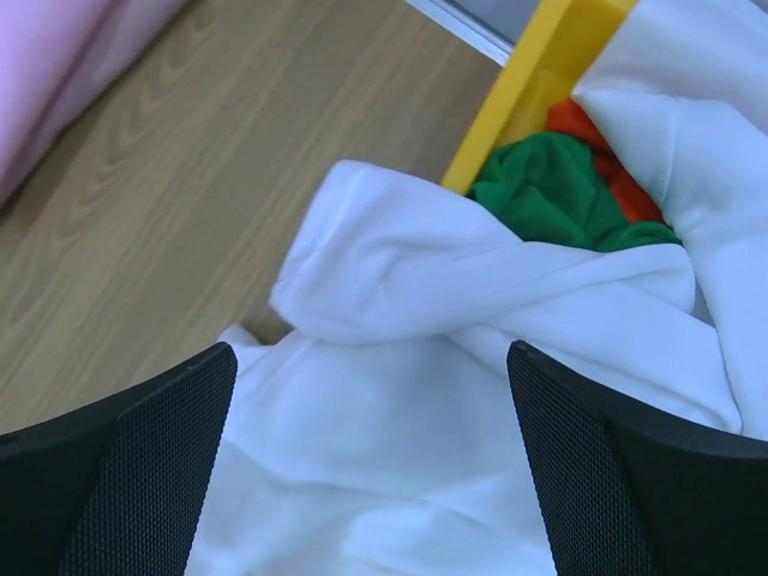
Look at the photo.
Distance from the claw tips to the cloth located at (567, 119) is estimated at 16.4 cm.
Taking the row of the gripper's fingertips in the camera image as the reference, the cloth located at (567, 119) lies above it.
